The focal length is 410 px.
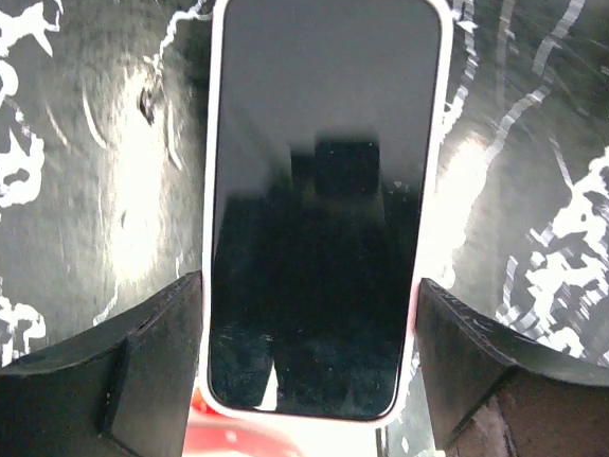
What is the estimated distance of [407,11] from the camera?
12.4 centimetres

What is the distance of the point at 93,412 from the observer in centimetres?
6.9

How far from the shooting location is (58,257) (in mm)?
175

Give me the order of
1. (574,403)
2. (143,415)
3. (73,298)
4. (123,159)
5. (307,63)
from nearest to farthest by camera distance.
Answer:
(574,403) → (143,415) → (307,63) → (123,159) → (73,298)

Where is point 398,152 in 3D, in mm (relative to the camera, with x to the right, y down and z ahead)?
(30, -24, 132)

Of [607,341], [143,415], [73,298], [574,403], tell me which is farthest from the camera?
[607,341]

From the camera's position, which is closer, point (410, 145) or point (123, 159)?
point (410, 145)

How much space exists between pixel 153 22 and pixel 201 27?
16 millimetres

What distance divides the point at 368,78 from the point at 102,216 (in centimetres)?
11.7

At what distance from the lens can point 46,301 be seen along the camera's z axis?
0.604ft

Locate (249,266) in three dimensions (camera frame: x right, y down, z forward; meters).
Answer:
(-0.018, 0.013, 0.138)

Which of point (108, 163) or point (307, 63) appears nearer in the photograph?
point (307, 63)

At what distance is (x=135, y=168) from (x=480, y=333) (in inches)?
5.31

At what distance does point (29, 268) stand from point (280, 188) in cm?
12.0

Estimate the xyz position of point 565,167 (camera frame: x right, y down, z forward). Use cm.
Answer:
(11.9, -2.8, 18.3)

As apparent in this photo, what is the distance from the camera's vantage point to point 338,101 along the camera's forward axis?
129 mm

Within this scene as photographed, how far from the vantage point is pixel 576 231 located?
0.201 metres

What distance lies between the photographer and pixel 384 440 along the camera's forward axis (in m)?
0.259

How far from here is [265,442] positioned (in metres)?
0.223

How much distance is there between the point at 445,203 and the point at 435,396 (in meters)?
0.094

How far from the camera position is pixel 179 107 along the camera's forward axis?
0.153 metres

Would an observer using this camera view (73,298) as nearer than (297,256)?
No
